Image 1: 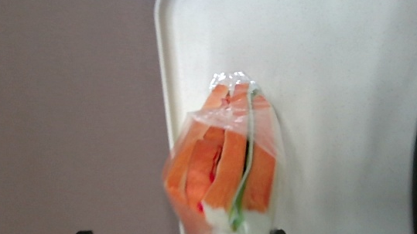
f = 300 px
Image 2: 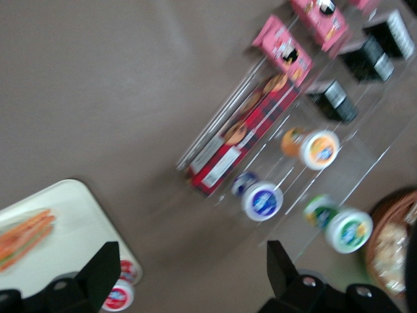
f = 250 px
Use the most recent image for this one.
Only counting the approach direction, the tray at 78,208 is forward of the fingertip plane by 13 in.
